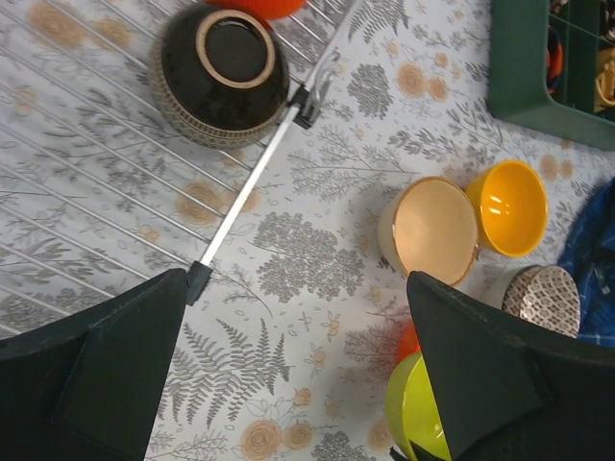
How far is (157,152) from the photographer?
0.33 meters

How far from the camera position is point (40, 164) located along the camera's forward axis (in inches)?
11.70

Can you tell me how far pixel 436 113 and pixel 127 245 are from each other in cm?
37.6

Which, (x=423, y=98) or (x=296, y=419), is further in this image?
(x=423, y=98)

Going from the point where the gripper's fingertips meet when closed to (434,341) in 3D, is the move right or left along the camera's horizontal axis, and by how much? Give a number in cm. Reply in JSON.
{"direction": "right", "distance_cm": 4.4}

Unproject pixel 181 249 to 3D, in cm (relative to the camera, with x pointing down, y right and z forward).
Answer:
(1.4, -10.7, 33.9)

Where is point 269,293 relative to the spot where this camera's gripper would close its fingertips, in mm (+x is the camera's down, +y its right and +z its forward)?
(40, -28, 222)

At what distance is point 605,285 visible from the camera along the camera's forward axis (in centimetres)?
51.9

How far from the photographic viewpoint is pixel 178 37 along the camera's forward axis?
25.2 centimetres

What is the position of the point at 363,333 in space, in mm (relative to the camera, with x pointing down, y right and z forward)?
(109, 70, 413)

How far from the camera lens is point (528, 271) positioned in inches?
16.42

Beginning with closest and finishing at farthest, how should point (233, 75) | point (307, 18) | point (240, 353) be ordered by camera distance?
point (233, 75)
point (240, 353)
point (307, 18)

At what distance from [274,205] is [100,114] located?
17.0 centimetres

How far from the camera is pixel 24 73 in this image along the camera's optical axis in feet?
0.96

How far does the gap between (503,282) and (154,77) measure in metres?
0.41

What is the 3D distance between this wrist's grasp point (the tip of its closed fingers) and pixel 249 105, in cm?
16.4

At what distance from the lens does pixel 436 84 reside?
45.7cm

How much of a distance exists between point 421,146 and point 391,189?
0.227 ft

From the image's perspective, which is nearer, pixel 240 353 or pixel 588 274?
pixel 240 353

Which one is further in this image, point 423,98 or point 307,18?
point 423,98

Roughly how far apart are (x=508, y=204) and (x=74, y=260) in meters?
0.47

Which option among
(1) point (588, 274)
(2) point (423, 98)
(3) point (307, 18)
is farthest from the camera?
(1) point (588, 274)

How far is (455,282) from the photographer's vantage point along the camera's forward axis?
383 millimetres

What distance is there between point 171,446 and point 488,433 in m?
0.33

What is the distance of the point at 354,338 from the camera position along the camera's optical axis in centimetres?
40.8

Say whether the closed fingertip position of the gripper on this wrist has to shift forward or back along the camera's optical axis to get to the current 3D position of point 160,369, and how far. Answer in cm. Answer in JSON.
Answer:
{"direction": "back", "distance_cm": 2.4}

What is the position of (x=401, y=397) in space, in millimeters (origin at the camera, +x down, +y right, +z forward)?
(131, 82, 302)
